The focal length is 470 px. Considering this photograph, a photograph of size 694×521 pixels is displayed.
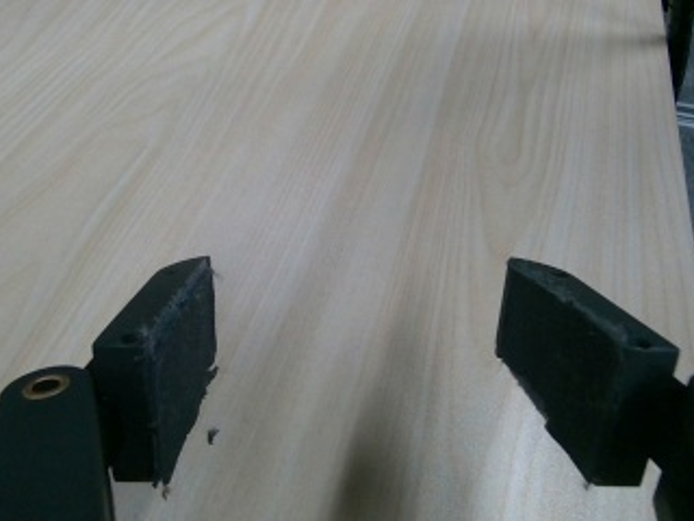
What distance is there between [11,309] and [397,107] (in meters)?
0.18

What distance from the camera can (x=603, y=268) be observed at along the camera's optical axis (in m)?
0.18

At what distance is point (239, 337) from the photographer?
0.16m

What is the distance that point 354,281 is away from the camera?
6.81 inches

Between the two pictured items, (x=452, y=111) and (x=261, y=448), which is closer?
(x=261, y=448)

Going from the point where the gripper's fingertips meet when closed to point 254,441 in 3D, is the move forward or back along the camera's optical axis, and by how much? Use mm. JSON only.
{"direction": "forward", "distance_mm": 26}

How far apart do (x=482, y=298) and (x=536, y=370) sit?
0.08 m

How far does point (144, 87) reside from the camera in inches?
9.30

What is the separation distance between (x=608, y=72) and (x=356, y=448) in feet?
0.74

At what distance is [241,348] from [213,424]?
0.086 feet

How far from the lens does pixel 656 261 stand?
0.18 metres

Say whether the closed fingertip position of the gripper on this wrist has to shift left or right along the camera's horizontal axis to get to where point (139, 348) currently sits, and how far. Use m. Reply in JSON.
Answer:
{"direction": "left", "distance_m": 0.032}

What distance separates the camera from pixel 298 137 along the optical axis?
0.22 m

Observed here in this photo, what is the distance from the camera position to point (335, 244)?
0.18m

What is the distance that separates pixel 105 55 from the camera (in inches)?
9.94

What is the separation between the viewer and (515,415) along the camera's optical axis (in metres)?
0.15

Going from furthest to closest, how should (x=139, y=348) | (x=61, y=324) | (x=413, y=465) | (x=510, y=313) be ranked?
(x=61, y=324) > (x=413, y=465) > (x=510, y=313) > (x=139, y=348)

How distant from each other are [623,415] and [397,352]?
0.09 meters

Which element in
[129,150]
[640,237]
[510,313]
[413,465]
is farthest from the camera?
[129,150]

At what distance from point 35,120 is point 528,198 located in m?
0.23

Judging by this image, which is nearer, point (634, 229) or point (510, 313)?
point (510, 313)

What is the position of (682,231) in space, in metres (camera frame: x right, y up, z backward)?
(0.129, 0.011, -0.190)

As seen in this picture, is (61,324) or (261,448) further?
(61,324)

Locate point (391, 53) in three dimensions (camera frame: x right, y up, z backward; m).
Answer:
(0.023, 0.112, -0.255)

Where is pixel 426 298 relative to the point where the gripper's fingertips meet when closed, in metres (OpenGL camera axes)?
(0.026, -0.006, -0.056)

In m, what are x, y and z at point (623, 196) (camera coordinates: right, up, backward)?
(0.113, 0.026, -0.199)

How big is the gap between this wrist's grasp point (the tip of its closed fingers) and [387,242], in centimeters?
7.2
